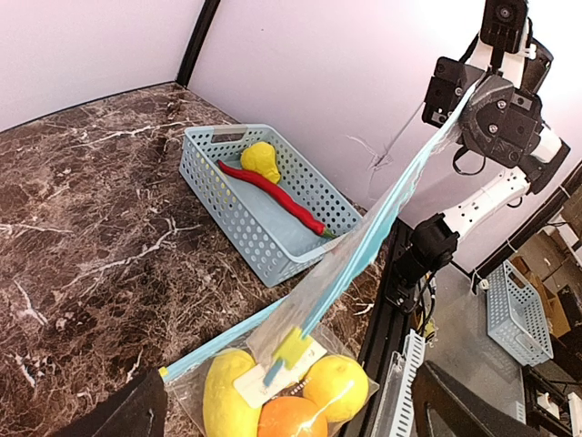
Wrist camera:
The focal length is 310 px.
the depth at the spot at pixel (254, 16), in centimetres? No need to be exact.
69

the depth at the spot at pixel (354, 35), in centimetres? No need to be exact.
62

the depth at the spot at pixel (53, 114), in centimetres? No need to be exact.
48

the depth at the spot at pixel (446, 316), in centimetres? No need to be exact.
59

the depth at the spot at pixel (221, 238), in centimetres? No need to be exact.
47

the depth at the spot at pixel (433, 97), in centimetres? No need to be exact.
24

